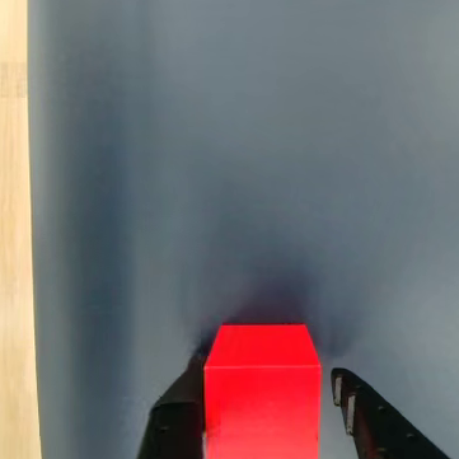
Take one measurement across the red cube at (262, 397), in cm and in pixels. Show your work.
Real span ≈ 3.5 cm
Opposite edges: (204, 397), (321, 397)
Span in the image = 321 - 204 = 117 px
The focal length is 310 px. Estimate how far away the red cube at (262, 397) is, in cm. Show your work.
Depth = focal length * real span / span in the image = 310 * 3.5 / 117 = 9.3 cm
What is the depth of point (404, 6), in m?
0.12
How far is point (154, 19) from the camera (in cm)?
12.1
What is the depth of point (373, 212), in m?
0.13
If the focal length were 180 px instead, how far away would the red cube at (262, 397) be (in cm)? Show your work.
Depth = focal length * real span / span in the image = 180 * 3.5 / 117 = 5.4 cm
